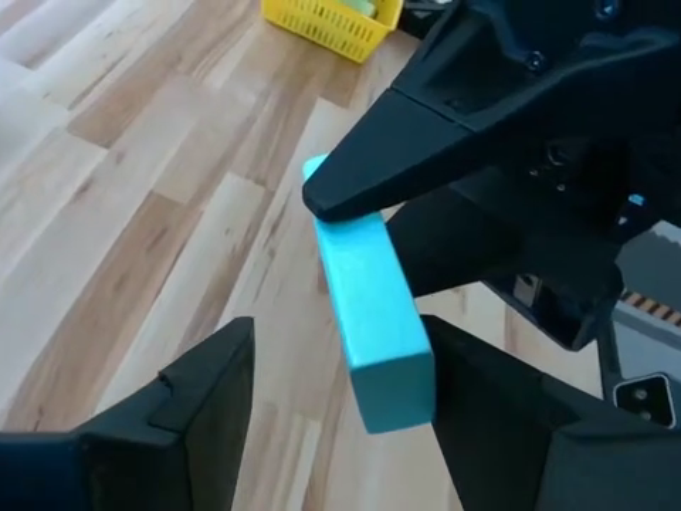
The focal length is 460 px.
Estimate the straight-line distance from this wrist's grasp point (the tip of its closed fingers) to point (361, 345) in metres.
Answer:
0.030

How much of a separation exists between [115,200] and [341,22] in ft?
1.019

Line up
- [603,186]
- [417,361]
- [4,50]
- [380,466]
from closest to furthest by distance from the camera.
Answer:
[417,361] → [603,186] → [380,466] → [4,50]

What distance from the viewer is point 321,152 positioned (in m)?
0.429

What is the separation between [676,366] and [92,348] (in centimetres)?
214.2

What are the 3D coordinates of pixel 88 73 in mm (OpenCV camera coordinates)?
(-216, -157, 375)

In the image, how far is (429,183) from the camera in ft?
0.337

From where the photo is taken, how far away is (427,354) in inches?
3.16

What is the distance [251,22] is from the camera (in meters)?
0.498

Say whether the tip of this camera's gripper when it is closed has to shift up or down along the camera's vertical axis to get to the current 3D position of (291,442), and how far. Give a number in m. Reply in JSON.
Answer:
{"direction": "down", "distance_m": 0.096}

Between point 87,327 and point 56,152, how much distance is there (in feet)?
0.473

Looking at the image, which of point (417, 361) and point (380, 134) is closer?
point (417, 361)

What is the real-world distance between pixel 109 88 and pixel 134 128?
0.160ft

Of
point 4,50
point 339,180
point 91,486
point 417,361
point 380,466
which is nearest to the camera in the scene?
point 91,486

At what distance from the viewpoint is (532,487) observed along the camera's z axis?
0.065m

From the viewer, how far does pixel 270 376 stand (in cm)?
30.0

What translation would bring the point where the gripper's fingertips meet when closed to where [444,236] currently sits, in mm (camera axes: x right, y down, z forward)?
(31, -26, 31)

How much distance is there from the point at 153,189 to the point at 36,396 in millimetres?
166

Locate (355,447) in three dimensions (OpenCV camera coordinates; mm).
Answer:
(9, 124, 297)

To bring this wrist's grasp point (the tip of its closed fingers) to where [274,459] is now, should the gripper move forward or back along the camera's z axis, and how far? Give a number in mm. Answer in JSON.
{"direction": "forward", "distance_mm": 164}

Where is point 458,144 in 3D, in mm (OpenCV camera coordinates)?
(25, -23, 99)

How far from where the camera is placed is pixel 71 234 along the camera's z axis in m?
0.296

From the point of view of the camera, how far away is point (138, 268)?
0.303 metres

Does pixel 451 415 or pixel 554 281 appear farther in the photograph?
pixel 554 281

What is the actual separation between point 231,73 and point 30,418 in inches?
13.59

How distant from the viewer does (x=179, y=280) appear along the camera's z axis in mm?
310
